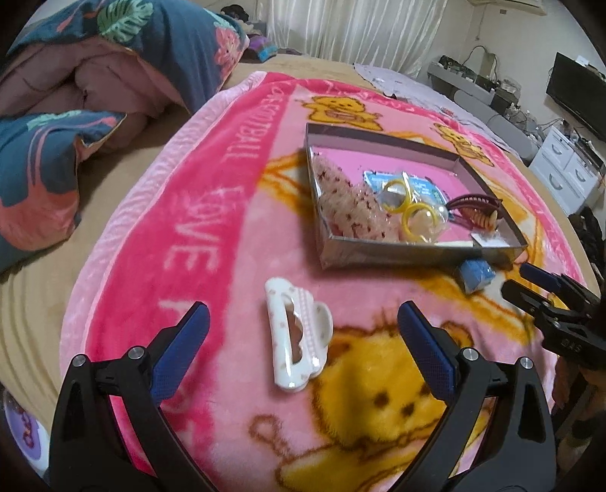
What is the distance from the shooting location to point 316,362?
0.411 ft

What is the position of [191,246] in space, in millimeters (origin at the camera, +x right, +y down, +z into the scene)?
(-101, 1, 195)

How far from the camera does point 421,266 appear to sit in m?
0.204

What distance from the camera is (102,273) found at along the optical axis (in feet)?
0.498

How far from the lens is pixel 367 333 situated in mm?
162

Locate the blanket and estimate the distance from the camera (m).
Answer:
(211,242), 0.200 m

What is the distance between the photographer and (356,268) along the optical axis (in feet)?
0.658

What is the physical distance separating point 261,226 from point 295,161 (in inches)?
5.09

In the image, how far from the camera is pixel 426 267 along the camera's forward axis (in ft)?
0.682

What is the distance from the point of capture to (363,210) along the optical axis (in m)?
0.209

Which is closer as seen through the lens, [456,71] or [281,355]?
[281,355]

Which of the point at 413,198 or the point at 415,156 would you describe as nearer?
the point at 413,198

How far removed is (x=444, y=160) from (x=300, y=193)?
0.987ft

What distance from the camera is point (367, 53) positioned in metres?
1.894

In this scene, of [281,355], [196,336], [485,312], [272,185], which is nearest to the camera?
[196,336]

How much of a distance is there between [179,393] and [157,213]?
7.14 inches

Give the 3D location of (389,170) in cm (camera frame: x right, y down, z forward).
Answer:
(12.9, -11.2, 32.0)

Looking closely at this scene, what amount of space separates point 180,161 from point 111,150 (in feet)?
0.666
